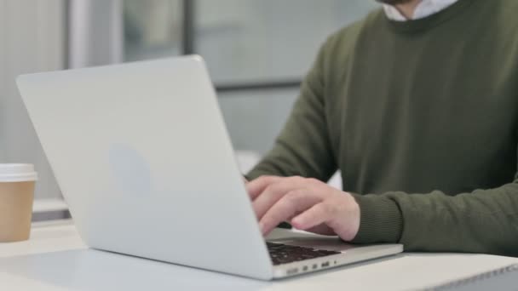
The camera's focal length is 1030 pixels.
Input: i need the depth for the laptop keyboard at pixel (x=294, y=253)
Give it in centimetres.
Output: About 157.4 centimetres.
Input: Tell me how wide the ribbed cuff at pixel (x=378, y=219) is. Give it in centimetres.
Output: 9.4 centimetres or so.
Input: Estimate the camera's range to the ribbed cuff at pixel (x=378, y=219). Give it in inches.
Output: Looks like 66.0 inches.
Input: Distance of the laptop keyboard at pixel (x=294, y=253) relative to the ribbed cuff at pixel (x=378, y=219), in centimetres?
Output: Best guess: 17.9 centimetres.
